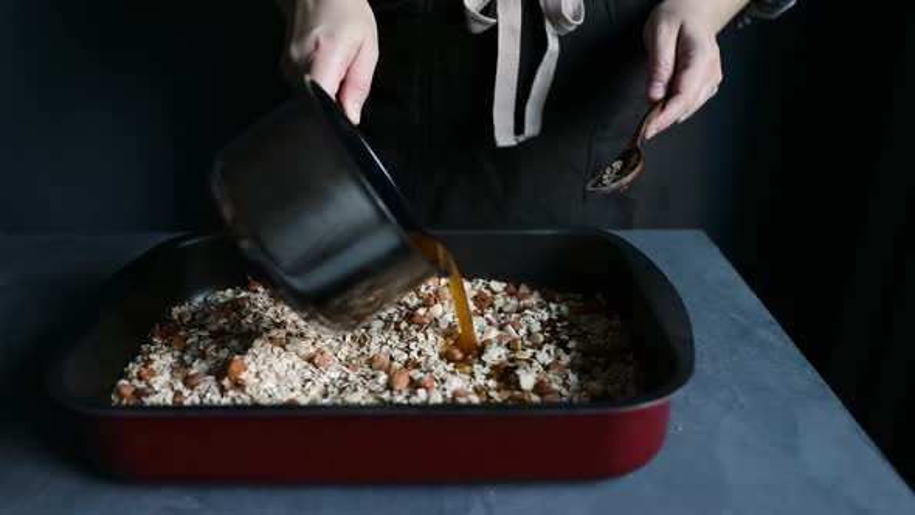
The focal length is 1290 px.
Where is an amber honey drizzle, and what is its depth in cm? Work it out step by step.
Position in the image: (455, 287)
Edge pixels: (430, 236), (475, 352)
Span in pixels = √((475 - 430)² + (352 - 236)²) = 124 px
True span ≈ 7.6 cm
Depth = focal length · true span / span in pixels = 1290 · 7.6 / 124 = 79.1 cm
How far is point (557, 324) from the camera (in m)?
0.869
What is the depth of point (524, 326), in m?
0.862
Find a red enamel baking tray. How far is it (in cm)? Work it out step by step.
Position in the image: (379, 427)
Edge pixels: (53, 394), (690, 366)
Span in pixels = √((690 - 53)² + (394 - 366)²) = 638 px
True span ≈ 35.1 cm
Depth = focal length · true span / span in pixels = 1290 · 35.1 / 638 = 71.0 cm
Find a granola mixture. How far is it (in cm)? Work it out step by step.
Position in the image: (382, 352)
Edge pixels: (131, 362), (628, 348)
Span in pixels = √((628 - 131)² + (362 - 348)²) = 497 px
True span ≈ 31.6 cm
Depth = focal length · true span / span in pixels = 1290 · 31.6 / 497 = 82.0 cm
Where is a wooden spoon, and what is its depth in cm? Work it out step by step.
Position in the image: (625, 160)
Edge pixels: (604, 193), (662, 101)
Span in pixels = √((662 - 604)² + (193 - 101)²) = 109 px
True span ≈ 7.7 cm
Depth = focal length · true span / span in pixels = 1290 · 7.7 / 109 = 91.1 cm
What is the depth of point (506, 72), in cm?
97.9
